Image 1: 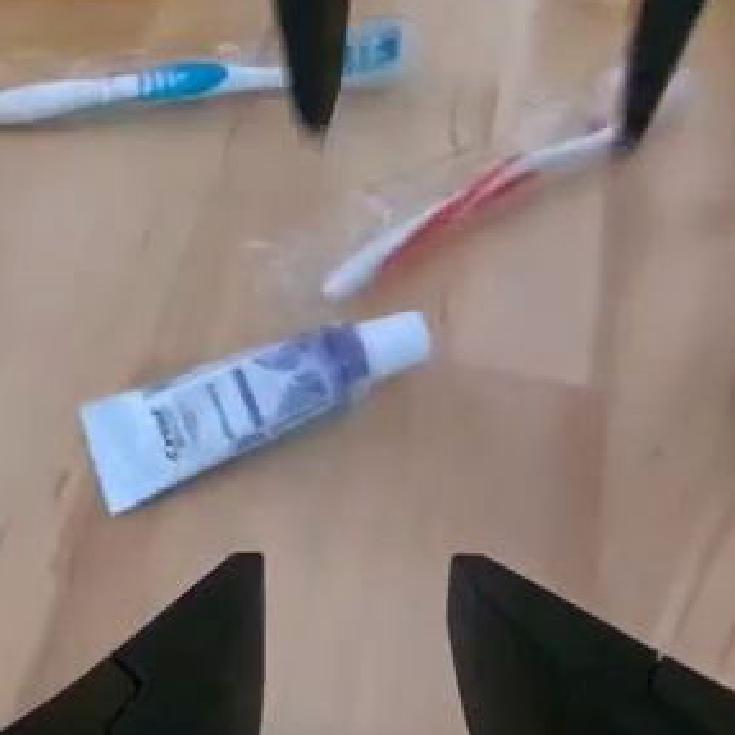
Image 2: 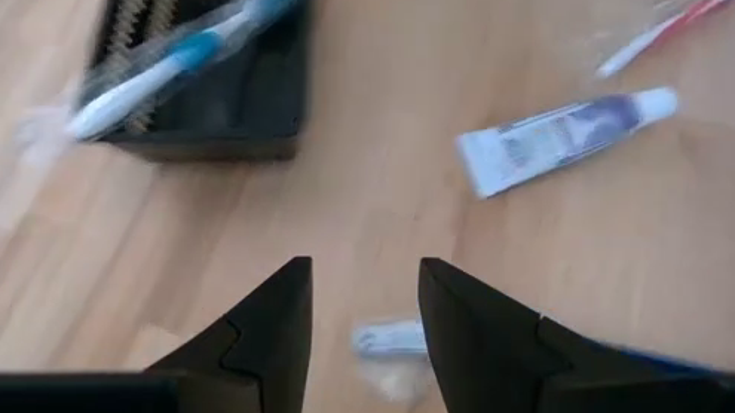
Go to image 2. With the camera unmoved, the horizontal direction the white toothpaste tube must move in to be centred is left.
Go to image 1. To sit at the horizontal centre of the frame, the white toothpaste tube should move right.
